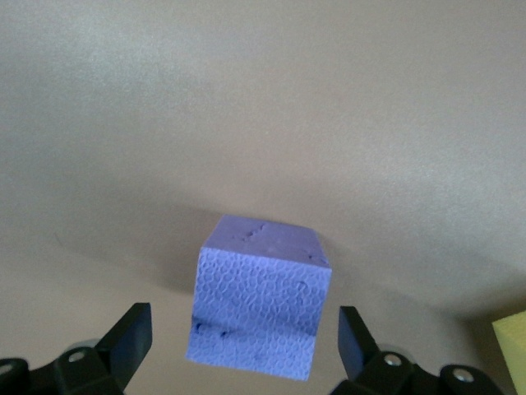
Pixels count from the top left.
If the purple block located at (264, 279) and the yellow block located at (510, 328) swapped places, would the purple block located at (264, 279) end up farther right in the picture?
yes
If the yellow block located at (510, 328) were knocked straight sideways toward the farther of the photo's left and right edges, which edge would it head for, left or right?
left
